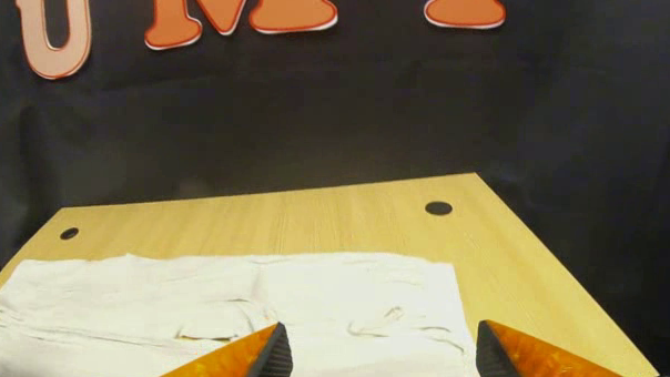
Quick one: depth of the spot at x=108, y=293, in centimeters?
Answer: 44.7
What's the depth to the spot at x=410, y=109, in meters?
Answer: 0.621
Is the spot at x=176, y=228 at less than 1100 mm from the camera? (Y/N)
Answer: Y.
